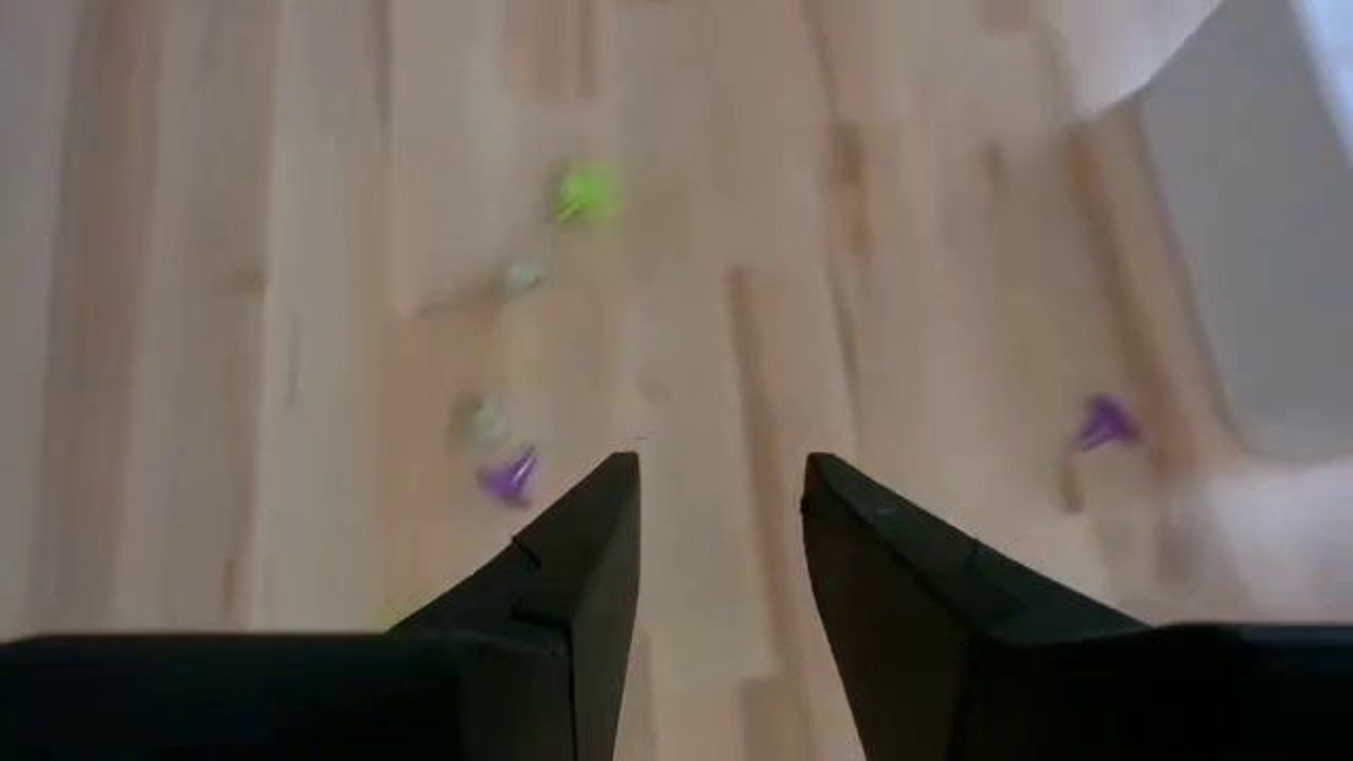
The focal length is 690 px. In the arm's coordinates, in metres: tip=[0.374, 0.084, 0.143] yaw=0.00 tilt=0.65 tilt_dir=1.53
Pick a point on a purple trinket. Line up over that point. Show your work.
Purple trinket: pixel (508, 480)
Spot straight below the gripper: (689, 542)
Offset right in the picture ≈ -0.066 m
Offset up in the picture ≈ 0.021 m
Picture right, in the arm's axes = (cos(yaw), sin(yaw)) = (cos(0.00), sin(0.00)) = (1.000, 0.000)
Picture up, in the arm's axes = (-sin(yaw), cos(yaw)) = (0.000, 1.000)
Move = offset right * picture right + offset up * picture up = -0.066 * (1.000, 0.000) + 0.021 * (0.000, 1.000) = (-0.066, 0.021) m
New position = tip + move = (0.374, 0.084) + (-0.066, 0.021) = (0.308, 0.105) m
Distance to move = sqrt((-0.066)^2 + 0.021^2) = 0.069 m
Lined up before moving (within 0.02 m)? 0.069 >= 0.02, so no
